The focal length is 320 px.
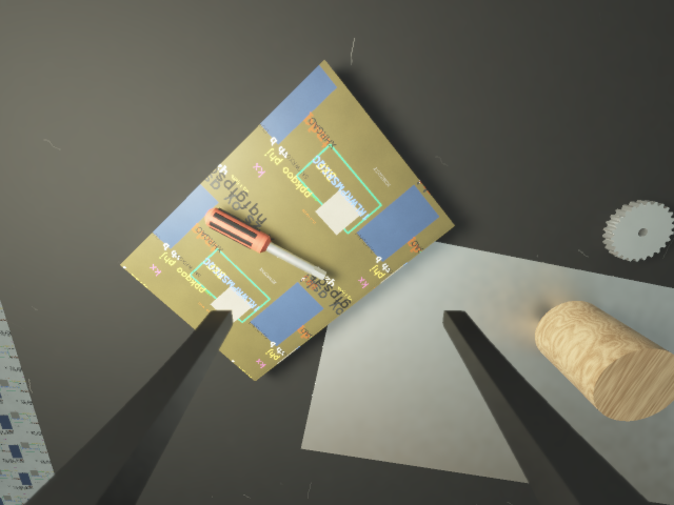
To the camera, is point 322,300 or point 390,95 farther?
point 322,300

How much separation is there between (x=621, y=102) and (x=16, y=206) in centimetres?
44.9

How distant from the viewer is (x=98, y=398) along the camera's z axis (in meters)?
0.305

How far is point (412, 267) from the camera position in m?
0.263

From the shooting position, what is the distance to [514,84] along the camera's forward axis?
222 mm

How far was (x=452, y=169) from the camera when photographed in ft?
0.787

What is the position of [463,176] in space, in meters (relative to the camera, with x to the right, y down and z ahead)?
(0.094, -0.057, 0.241)

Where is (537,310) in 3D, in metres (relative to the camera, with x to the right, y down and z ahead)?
(0.170, 0.050, 0.276)

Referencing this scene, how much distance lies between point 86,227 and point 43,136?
0.226 feet

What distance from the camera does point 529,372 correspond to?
0.295m

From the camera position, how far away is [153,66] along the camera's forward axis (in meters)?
0.219

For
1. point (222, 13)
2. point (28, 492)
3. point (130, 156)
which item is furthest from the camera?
point (28, 492)

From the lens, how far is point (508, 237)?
25.6cm

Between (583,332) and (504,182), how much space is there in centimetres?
12.5

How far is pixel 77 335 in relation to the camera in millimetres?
284

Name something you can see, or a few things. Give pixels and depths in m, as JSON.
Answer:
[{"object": "cylinder", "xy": [607, 361], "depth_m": 0.214}, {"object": "book", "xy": [306, 210], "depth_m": 0.232}, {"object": "screwdriver", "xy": [255, 239], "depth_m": 0.224}, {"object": "gear", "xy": [638, 229], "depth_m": 0.245}]

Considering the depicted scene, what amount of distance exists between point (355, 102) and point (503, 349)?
9.49 inches

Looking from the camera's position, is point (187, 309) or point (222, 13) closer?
point (222, 13)
